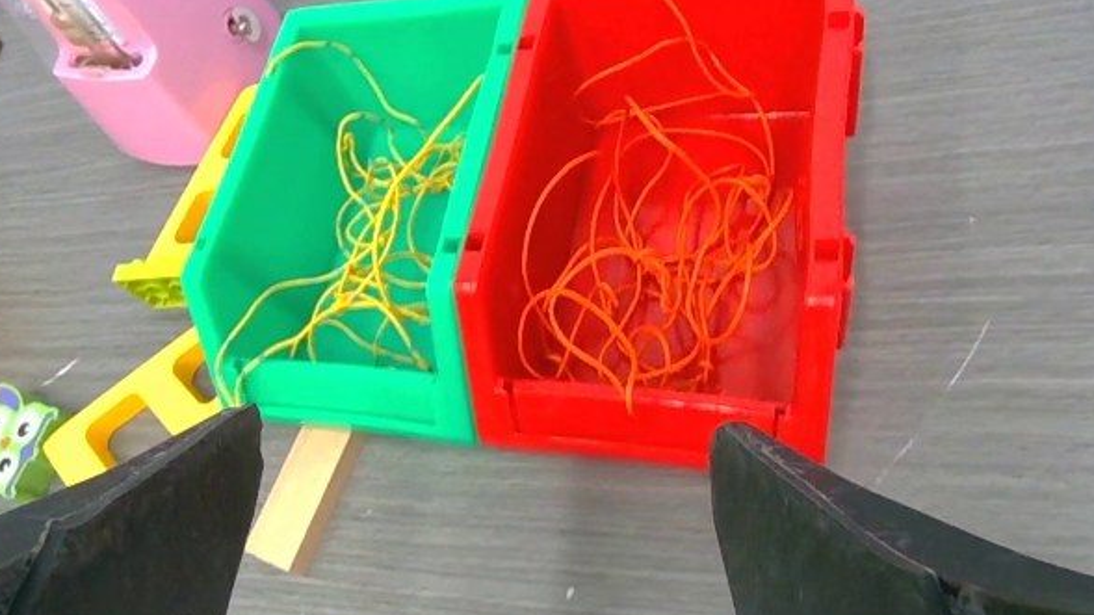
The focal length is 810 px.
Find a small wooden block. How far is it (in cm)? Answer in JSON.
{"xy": [309, 485], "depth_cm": 33.8}
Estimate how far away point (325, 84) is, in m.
0.379
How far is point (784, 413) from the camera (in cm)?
25.0
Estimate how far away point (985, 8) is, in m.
0.337
